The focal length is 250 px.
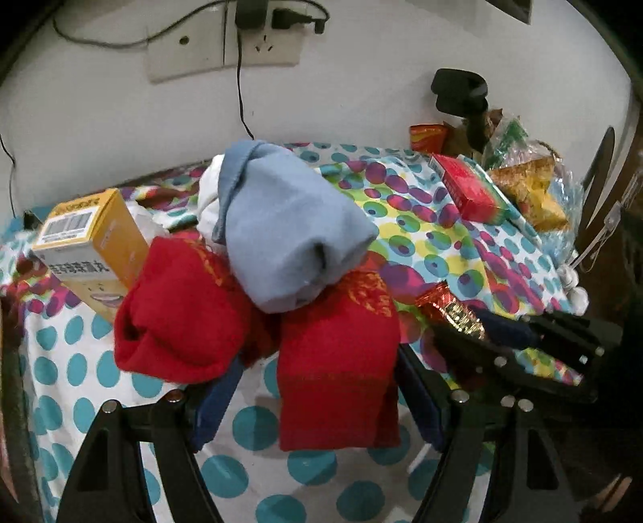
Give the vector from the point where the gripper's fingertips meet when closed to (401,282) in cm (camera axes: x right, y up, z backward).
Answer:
(6.2, 3.1, -4.5)

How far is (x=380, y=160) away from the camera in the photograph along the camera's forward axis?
0.845ft

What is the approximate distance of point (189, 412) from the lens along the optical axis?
6.2 cm

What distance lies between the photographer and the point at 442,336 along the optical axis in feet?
0.44

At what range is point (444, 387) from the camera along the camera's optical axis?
7.5 centimetres

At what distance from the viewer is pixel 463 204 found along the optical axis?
229 mm

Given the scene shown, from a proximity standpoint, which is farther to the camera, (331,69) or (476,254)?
(331,69)

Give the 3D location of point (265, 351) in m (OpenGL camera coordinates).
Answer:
(-0.027, -0.038, -0.122)

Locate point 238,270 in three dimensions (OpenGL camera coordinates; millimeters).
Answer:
(-30, 3, -93)

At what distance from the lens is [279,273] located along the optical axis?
80mm

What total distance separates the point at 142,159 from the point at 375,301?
31.8cm

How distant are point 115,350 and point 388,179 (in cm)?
28.8

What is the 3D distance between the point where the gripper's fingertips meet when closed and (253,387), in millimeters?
43

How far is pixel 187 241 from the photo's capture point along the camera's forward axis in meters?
0.10

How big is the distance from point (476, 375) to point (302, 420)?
0.10 m

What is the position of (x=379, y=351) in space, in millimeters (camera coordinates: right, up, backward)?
(26, -30, -96)

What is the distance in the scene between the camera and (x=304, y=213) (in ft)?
0.26

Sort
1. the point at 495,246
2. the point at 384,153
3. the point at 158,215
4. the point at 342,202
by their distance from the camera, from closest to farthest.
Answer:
1. the point at 342,202
2. the point at 158,215
3. the point at 495,246
4. the point at 384,153

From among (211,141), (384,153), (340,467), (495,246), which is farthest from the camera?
(384,153)

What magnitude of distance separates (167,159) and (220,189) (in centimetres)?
22.9

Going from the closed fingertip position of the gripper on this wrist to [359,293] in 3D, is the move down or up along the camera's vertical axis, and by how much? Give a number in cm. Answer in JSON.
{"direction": "up", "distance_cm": 2.8}

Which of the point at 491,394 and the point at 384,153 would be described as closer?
the point at 491,394

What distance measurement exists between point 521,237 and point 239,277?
33.6 centimetres

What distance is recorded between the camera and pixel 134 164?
22.6cm

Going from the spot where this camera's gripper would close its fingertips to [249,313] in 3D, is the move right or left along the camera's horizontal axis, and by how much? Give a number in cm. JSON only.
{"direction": "left", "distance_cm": 2.9}

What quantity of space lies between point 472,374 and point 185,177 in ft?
1.04

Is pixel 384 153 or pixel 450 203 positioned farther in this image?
pixel 384 153
